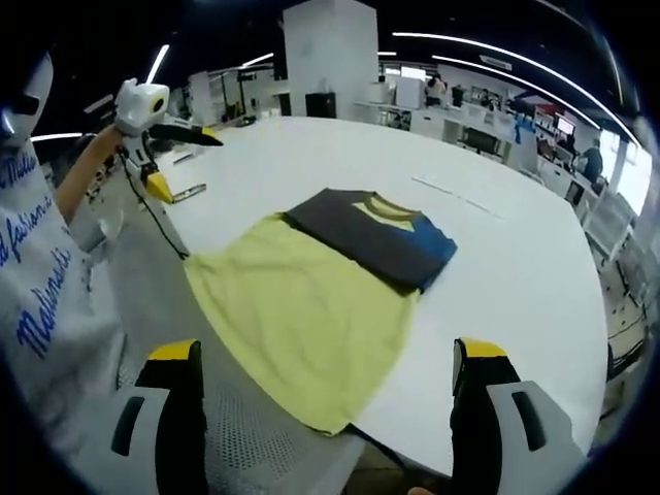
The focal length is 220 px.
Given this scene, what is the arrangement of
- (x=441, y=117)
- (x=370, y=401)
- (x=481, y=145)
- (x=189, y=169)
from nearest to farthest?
(x=370, y=401)
(x=189, y=169)
(x=441, y=117)
(x=481, y=145)

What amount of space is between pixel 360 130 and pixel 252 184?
2.367 ft

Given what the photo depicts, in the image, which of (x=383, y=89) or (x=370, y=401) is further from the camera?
(x=383, y=89)

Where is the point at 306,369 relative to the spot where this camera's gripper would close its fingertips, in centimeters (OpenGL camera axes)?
(-3.6, -8.9, -10.1)

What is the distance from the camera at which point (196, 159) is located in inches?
35.49

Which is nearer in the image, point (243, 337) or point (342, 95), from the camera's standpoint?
point (243, 337)

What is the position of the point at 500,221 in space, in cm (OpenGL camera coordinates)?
(44.4, 6.7, -42.6)

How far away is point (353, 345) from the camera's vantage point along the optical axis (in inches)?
9.87

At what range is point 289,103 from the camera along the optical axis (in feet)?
9.818

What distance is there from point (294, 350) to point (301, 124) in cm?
133.4

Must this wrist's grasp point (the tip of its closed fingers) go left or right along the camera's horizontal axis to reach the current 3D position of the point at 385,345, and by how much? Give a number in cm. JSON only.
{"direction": "right", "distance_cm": 6.1}

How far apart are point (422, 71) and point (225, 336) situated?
17.731 ft

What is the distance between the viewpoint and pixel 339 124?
1.153 metres

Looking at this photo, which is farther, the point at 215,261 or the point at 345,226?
the point at 345,226

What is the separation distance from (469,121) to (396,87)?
899 mm

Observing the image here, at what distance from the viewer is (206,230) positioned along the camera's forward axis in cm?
44.6

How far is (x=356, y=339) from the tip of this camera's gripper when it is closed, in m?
0.145

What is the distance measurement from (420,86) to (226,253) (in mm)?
2576

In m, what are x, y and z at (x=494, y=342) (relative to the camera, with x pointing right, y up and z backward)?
(0.241, -0.138, -0.223)

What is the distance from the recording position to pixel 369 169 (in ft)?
2.065

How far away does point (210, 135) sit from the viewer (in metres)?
0.293

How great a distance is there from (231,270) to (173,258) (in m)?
0.157

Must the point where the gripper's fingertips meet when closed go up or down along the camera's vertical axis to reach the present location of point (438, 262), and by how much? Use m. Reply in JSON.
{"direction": "up", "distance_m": 0.030}

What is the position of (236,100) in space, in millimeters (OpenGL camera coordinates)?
(-2597, 4211, -4822)

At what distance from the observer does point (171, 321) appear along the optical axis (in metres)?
0.258

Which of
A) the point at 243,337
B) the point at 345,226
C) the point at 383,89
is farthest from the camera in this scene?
the point at 383,89

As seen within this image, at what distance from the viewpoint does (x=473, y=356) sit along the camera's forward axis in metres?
0.074
